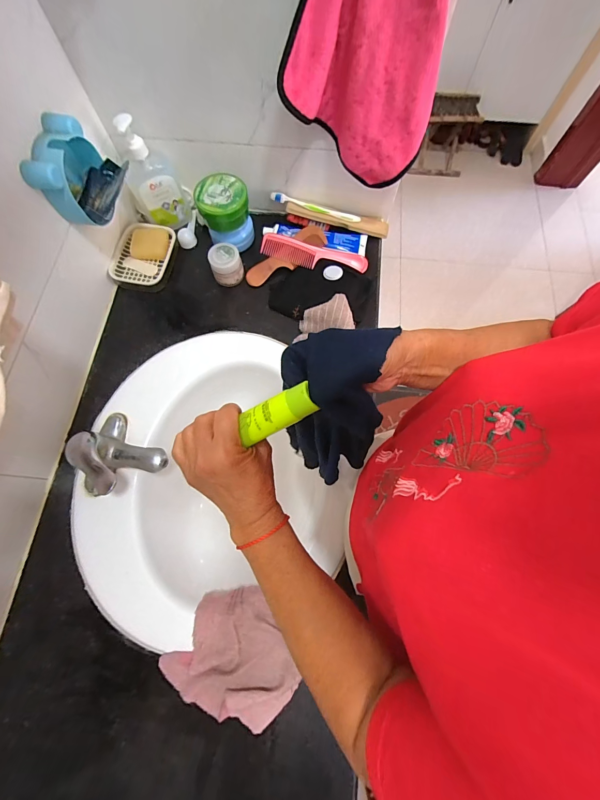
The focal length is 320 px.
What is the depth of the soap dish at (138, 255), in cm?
63.3
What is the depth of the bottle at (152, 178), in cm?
59.3
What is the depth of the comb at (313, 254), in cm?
62.9
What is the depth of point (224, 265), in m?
0.584
